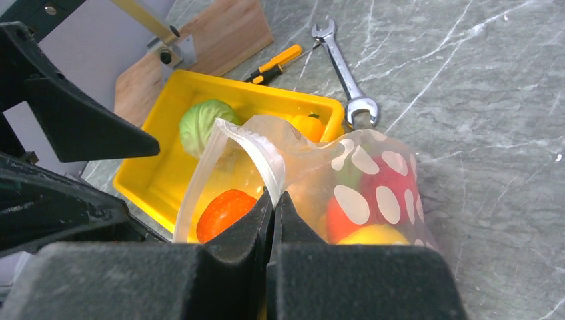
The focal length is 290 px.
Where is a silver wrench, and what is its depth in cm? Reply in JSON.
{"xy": [362, 103], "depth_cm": 39.9}
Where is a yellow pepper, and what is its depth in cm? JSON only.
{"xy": [308, 125], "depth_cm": 35.2}
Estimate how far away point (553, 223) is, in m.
0.269
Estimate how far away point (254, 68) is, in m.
0.539
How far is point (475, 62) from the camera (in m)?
0.353
